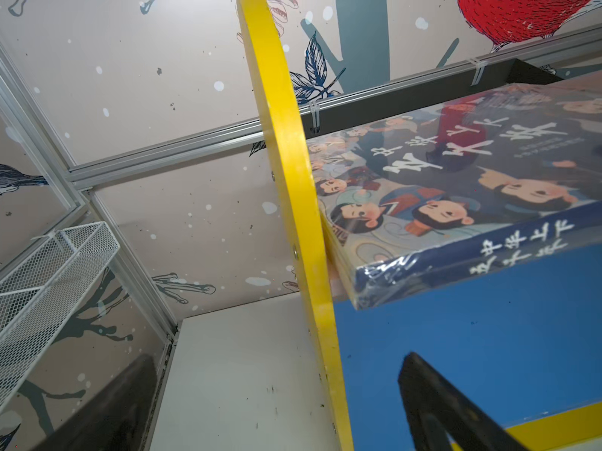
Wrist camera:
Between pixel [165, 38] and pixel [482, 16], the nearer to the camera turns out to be pixel [165, 38].
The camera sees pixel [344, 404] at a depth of 210 mm.
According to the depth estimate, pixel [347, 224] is 118 mm from the camera.
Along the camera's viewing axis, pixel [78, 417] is 61 mm out.
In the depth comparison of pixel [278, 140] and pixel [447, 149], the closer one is pixel [278, 140].
